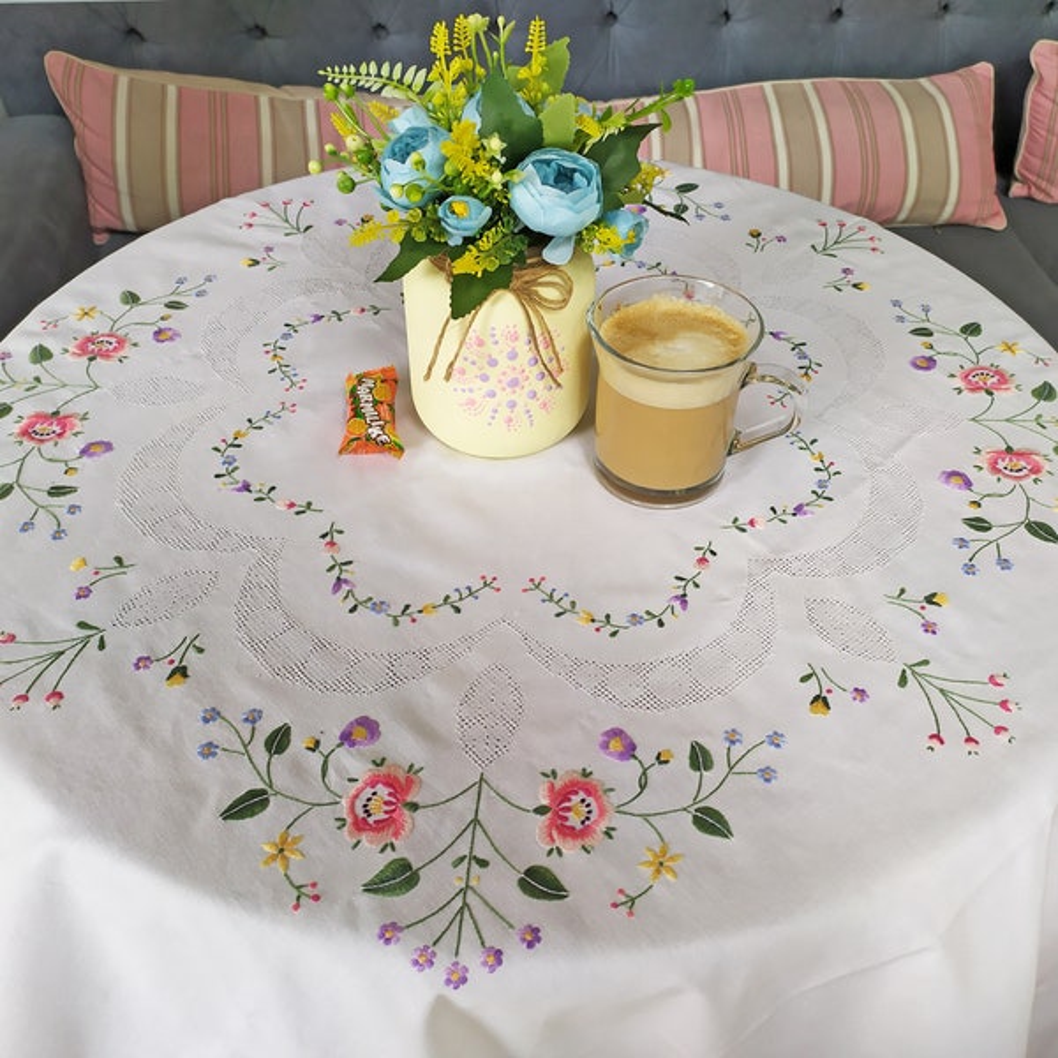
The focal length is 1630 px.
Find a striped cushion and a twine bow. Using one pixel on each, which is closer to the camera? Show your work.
Striped cushion: at (852, 143), depth ~ 155.3 cm
Twine bow: at (533, 305), depth ~ 91.2 cm
Depths: 91.2 < 155.3
Closer: twine bow
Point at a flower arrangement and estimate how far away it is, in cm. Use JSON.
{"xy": [491, 156], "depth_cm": 85.3}
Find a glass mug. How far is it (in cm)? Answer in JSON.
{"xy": [678, 387], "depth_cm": 89.2}
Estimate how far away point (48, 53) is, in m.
1.505
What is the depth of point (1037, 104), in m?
1.623
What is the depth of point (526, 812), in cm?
79.0
